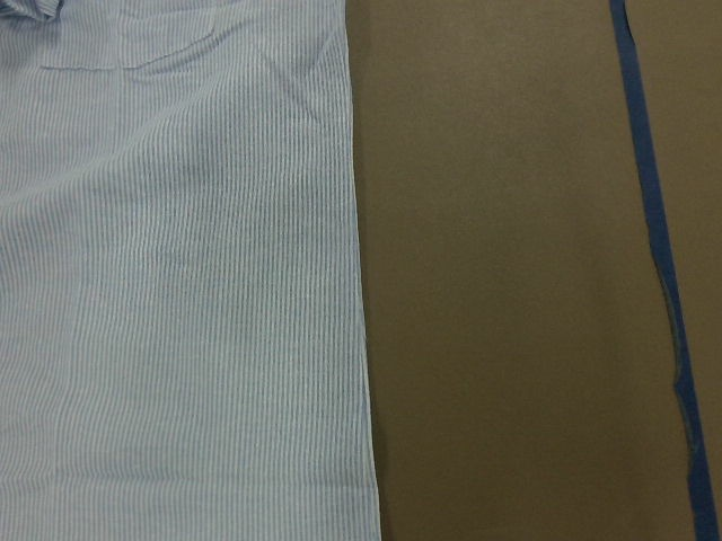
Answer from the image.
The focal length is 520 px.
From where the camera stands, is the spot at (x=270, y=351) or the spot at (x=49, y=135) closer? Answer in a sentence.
The spot at (x=270, y=351) is nearer the lens.

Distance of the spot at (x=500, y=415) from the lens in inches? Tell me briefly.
About 9.8 in from the camera.

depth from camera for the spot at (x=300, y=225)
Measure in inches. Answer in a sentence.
The camera is 11.0 in from the spot at (x=300, y=225).

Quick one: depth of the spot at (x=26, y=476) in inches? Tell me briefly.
10.3 in or so.

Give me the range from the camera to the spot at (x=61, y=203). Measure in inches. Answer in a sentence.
The depth is 11.1 in.

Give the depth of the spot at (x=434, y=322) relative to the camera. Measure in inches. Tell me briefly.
About 10.3 in from the camera.

